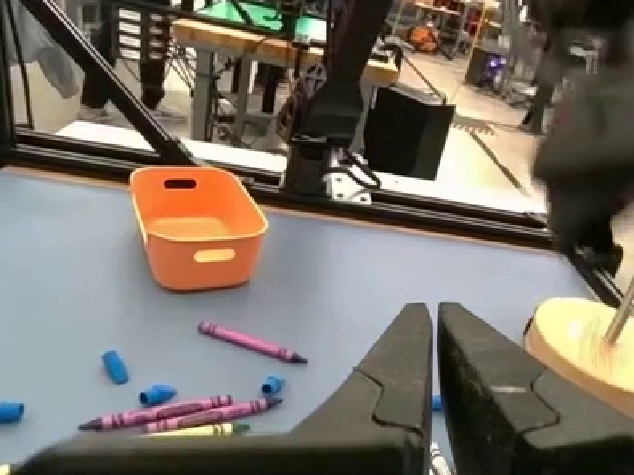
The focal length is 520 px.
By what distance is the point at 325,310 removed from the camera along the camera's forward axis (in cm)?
48.4

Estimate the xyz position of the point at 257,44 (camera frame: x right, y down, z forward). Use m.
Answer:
(-0.202, -0.682, 1.882)

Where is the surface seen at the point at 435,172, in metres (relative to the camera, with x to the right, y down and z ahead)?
(0.673, -0.367, 2.882)

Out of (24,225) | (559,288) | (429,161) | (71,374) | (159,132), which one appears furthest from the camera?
(429,161)

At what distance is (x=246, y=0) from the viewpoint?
2.27 meters

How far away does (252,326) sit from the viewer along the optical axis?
0.45 metres

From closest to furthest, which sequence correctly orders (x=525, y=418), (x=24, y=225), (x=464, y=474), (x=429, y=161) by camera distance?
(x=525, y=418)
(x=464, y=474)
(x=24, y=225)
(x=429, y=161)

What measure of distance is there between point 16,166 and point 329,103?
37.7cm

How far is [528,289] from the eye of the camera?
0.58 metres

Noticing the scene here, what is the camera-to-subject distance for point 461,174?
3.42 metres

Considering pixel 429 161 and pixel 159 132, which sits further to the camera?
pixel 429 161

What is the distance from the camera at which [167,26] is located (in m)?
2.03

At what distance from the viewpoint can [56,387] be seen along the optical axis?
1.193ft

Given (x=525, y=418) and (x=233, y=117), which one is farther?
(x=233, y=117)

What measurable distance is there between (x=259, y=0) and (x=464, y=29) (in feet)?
10.28

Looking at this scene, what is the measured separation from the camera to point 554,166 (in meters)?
0.15

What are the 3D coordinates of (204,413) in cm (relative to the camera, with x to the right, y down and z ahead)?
(-7.3, 11.6, 35.3)

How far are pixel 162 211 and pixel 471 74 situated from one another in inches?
191.68

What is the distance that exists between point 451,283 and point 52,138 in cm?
52.7

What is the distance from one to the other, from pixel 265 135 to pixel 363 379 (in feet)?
9.38

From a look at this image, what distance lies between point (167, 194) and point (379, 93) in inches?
95.80

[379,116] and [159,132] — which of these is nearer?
[159,132]

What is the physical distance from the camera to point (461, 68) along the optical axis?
4.88m
